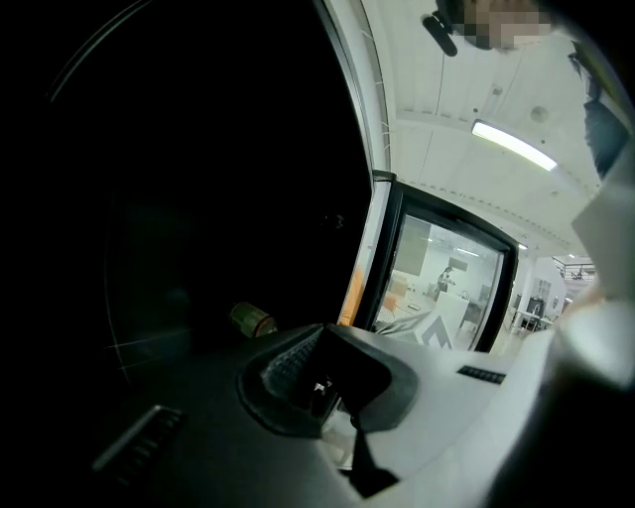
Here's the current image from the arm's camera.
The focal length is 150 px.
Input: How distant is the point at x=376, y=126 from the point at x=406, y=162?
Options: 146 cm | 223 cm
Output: 146 cm
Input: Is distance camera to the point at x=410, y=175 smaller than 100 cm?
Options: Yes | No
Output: No
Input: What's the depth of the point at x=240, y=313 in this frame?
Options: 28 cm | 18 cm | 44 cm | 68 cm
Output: 28 cm
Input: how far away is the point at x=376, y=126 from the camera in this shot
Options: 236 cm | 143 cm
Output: 143 cm
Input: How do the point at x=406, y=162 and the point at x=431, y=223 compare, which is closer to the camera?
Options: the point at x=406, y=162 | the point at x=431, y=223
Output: the point at x=431, y=223
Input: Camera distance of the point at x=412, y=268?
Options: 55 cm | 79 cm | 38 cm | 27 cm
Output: 27 cm
